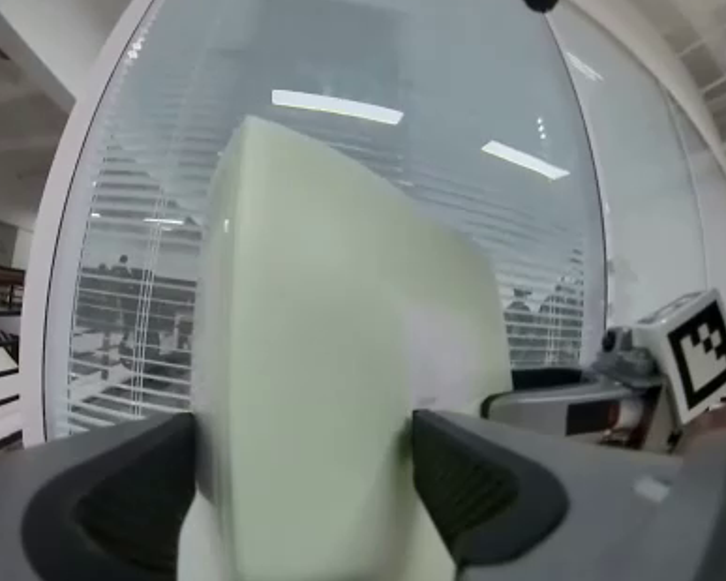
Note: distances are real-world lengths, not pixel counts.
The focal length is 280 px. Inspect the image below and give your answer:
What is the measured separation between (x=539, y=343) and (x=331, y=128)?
54.4 centimetres

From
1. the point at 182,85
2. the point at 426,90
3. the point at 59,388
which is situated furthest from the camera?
the point at 426,90

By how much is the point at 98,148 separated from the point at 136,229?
16.5 centimetres

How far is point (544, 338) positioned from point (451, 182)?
346mm

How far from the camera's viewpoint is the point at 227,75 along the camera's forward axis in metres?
0.371

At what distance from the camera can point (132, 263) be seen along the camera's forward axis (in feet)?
1.061

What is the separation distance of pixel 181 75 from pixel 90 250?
0.335 m

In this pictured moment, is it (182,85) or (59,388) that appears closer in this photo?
(59,388)

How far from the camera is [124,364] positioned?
12.40 inches

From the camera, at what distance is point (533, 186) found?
1.740 feet

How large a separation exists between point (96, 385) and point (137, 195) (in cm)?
30.2

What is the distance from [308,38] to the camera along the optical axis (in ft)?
1.364

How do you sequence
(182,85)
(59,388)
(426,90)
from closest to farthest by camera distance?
(59,388)
(182,85)
(426,90)

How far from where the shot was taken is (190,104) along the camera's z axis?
0.351 metres

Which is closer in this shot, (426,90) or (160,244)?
(160,244)

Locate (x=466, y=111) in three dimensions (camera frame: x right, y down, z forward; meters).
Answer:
(0.214, -0.345, 0.498)

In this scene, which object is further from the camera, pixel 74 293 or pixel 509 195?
pixel 509 195

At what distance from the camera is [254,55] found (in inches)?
15.15

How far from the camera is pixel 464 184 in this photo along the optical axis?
0.487m

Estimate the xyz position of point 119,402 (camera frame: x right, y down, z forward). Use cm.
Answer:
(-35.3, 17.4, 30.8)

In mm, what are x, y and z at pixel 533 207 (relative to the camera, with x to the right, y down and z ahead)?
(343, -161, 527)

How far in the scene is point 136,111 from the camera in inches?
12.57

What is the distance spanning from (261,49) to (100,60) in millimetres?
310
